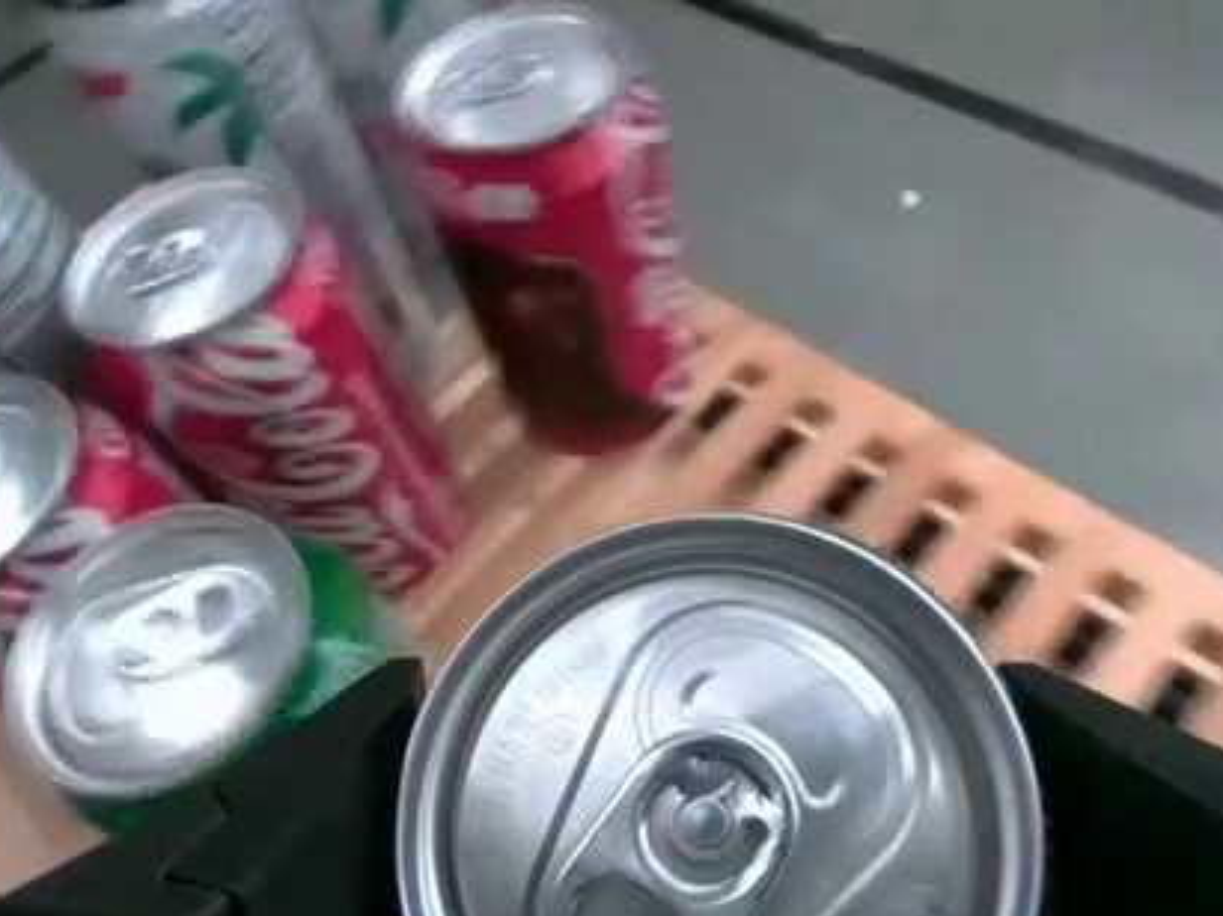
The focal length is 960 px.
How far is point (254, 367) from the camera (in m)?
0.209
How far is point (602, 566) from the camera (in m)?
0.091
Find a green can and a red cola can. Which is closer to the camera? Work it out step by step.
Green can: pixel (212, 623), depth ≈ 16.7 cm
Red cola can: pixel (239, 361), depth ≈ 20.7 cm
Compare the depths: 16.7 < 20.7
Closer: green can
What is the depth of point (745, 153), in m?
1.854
